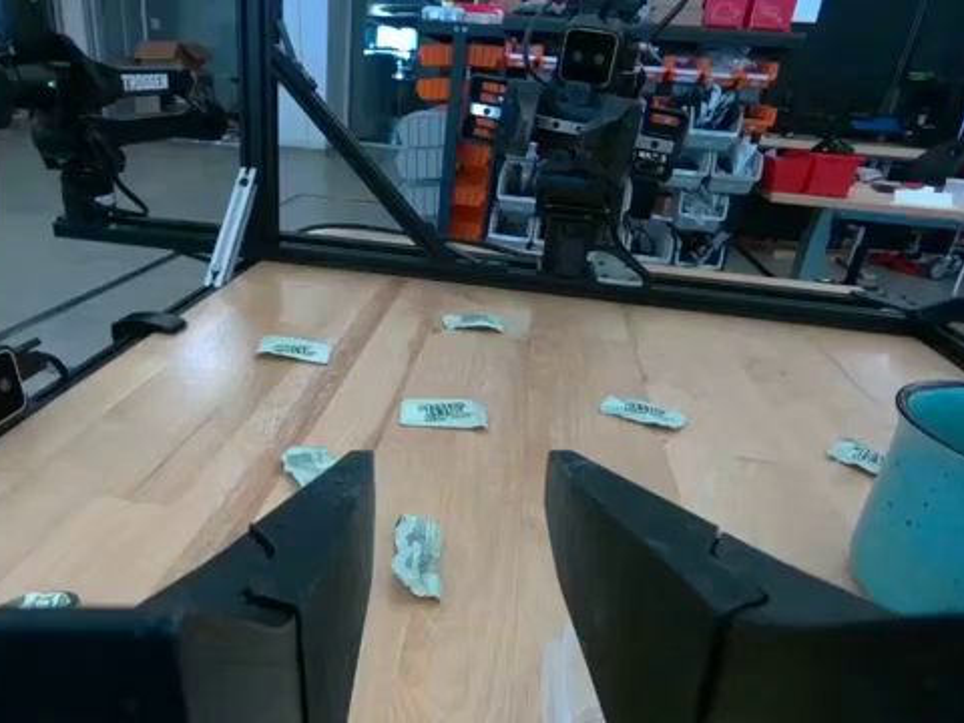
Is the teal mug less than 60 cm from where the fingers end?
Yes.
